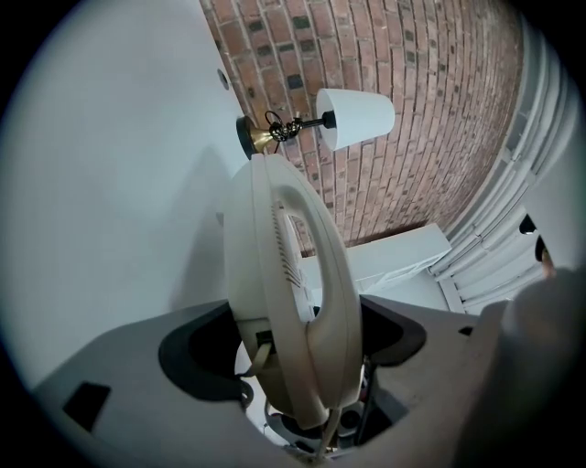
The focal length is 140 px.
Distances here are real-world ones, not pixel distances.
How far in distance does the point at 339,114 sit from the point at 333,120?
5.4 cm

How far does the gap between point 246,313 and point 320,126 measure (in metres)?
0.468

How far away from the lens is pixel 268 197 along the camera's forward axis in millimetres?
96

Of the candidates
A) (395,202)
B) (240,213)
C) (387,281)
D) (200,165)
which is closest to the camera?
(240,213)

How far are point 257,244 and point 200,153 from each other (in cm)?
15.3

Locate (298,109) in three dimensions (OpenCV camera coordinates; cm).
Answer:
(1.1, -37.0, 33.5)

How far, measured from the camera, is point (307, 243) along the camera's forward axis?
3.111 feet

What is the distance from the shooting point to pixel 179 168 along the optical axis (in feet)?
0.349

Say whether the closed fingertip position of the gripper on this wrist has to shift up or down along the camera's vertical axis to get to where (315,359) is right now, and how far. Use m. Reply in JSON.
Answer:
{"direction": "down", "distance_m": 0.024}

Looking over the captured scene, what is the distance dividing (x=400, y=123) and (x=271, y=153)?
506mm

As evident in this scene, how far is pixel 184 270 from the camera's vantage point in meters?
0.097

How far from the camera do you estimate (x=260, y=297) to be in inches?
3.06

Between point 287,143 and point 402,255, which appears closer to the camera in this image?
point 287,143

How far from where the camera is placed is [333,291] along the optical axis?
7.6cm

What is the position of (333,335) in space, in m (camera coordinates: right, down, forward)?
(0.022, 0.059, 0.067)

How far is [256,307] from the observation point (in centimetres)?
7.6

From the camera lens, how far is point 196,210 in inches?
4.93

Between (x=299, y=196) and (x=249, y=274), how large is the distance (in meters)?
0.063

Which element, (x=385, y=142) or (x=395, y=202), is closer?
(x=385, y=142)

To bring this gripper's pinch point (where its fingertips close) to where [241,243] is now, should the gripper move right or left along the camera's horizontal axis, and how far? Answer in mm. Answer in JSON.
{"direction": "left", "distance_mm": 44}

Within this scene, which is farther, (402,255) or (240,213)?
(402,255)

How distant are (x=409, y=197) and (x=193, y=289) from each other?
1.023 metres

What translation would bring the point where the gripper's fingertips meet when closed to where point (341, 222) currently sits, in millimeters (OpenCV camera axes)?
(268, -109, 698)

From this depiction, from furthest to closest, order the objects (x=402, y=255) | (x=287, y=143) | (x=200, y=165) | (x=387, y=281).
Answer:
1. (x=387, y=281)
2. (x=402, y=255)
3. (x=287, y=143)
4. (x=200, y=165)

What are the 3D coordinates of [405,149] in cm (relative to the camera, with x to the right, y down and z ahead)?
(47.4, -35.7, 45.0)

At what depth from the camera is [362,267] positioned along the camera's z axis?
84.9 cm

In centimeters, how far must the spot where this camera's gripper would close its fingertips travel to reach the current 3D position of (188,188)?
15.2
